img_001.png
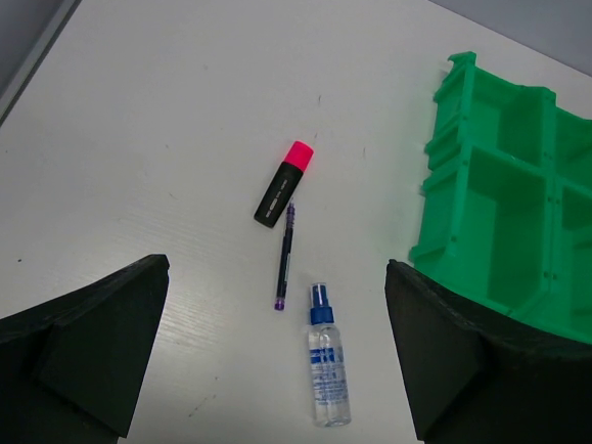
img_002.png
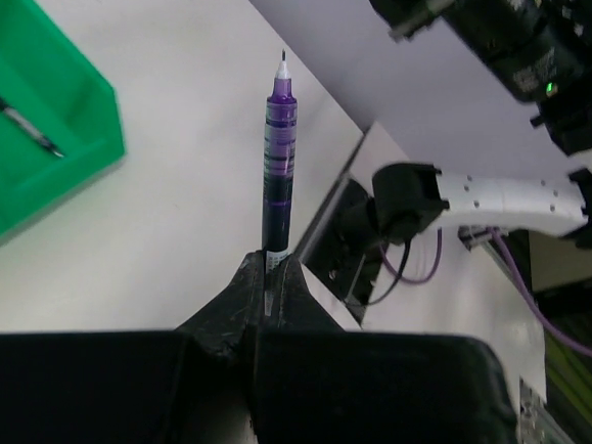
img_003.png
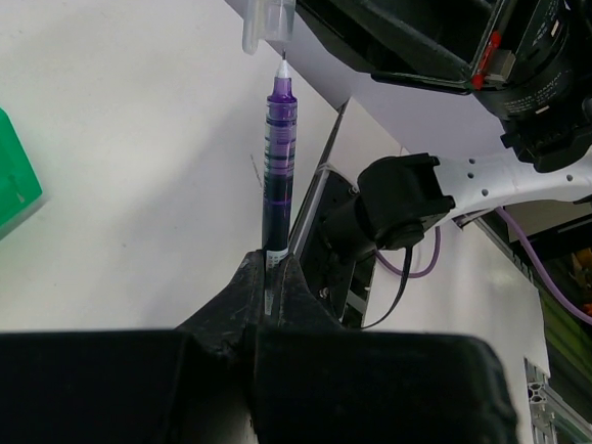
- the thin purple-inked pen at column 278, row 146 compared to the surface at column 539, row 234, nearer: the thin purple-inked pen at column 278, row 146
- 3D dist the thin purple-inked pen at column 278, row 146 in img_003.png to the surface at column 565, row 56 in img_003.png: 18.0 cm
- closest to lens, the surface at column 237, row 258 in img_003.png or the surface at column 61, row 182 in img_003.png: the surface at column 61, row 182 in img_003.png
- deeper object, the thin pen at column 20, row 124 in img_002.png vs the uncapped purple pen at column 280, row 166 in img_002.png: the thin pen
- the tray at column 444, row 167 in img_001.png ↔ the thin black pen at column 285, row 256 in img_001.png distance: 20.9 cm
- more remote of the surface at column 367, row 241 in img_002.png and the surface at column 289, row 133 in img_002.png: the surface at column 367, row 241 in img_002.png
